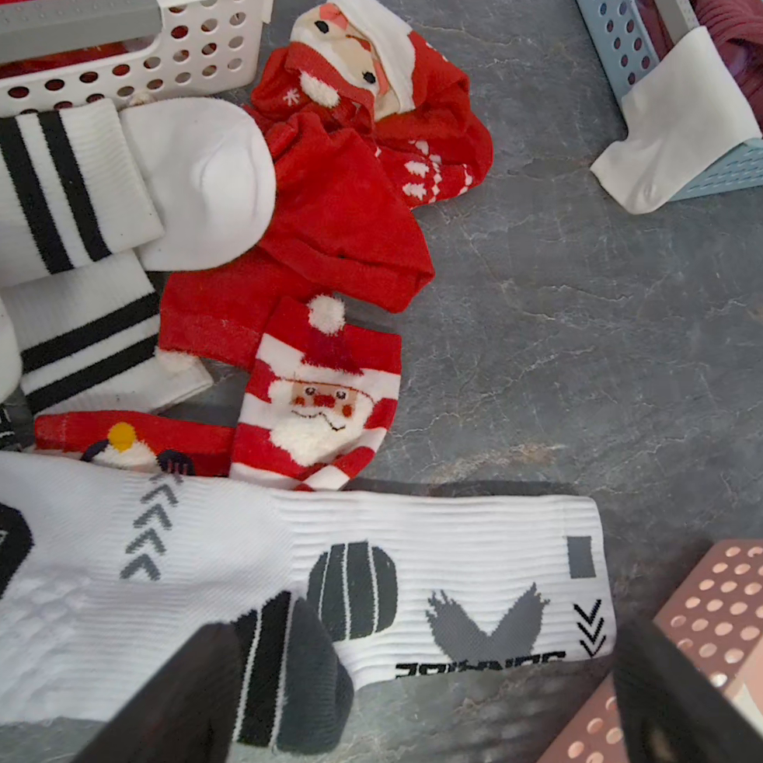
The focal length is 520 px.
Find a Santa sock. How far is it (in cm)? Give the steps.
Location: (327, 371)
Endpoints: (251, 379), (394, 414)
Apparent size = √((394 − 251)² + (414 − 379)²) = 147 px
Real size ≈ 7.7 cm
Distance = focal length × real size ÷ apparent size = 520 × 7.7 ÷ 147 = 27.2 cm
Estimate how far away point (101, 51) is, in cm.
23.9
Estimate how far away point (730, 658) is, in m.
0.25
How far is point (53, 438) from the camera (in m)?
0.23
